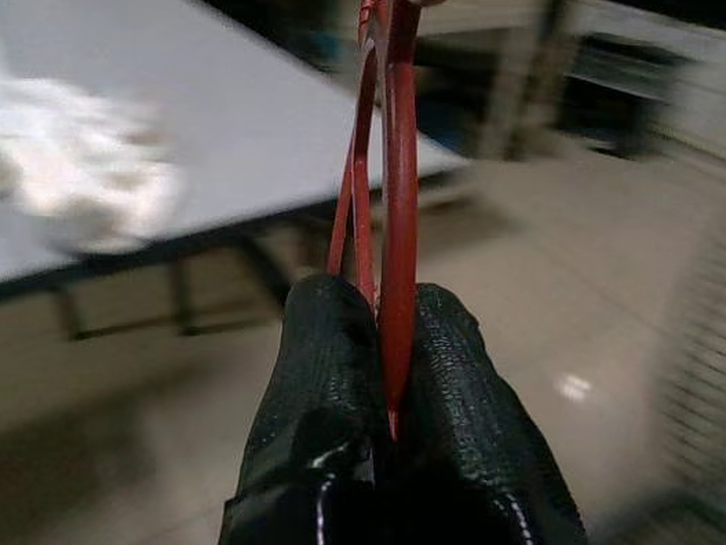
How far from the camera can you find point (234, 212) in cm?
33.8

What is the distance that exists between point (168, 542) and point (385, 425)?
95.3 cm

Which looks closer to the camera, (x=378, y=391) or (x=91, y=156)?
(x=378, y=391)

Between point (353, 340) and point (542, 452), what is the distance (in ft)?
0.080

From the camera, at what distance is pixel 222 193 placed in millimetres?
356

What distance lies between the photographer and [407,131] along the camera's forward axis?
7.5 cm

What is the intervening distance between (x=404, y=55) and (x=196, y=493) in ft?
3.231

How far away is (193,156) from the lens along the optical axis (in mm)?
392

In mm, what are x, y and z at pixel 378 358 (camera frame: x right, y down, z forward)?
(2, 11, 70)

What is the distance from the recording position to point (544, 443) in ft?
0.212

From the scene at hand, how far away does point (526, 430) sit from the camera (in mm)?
64

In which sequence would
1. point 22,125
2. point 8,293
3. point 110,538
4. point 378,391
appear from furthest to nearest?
point 110,538 > point 22,125 > point 8,293 > point 378,391

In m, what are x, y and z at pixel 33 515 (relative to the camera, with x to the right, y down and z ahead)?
(-0.525, 0.387, 0.868)

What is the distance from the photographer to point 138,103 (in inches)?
18.02

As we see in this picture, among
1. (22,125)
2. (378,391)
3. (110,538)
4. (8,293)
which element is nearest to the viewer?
(378,391)

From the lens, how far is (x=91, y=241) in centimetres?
27.7

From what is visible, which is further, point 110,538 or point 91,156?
point 110,538

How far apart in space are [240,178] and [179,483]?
2.430 feet

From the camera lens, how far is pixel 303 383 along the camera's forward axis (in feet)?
0.208

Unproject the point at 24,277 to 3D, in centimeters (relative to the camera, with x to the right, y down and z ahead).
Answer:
(-16.9, 0.3, 26.7)

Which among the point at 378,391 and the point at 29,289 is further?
the point at 29,289

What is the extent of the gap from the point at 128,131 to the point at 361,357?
1.156 feet

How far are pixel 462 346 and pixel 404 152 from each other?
26 mm
